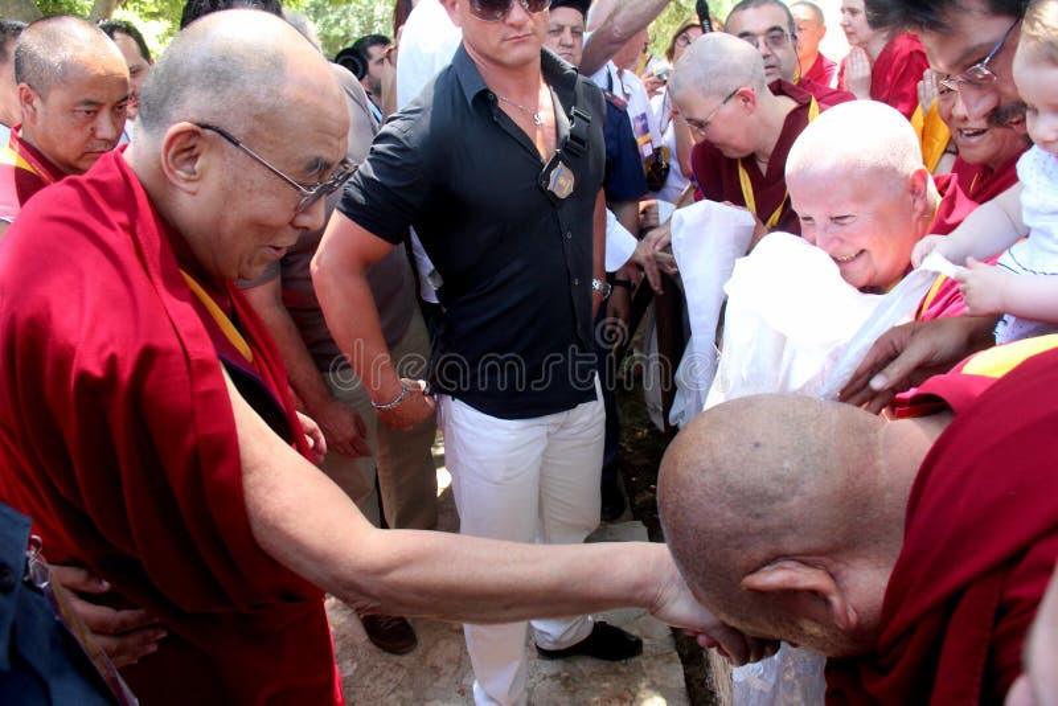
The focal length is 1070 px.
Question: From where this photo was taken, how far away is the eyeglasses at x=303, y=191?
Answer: 108.6 cm

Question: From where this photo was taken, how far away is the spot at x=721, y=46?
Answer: 163.2 cm

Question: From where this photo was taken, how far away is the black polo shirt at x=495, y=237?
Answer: 145.5 cm

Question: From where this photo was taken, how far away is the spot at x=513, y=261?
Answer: 147.9 cm

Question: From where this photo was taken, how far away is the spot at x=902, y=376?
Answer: 110.0 cm

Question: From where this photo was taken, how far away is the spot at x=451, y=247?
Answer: 147.3 cm

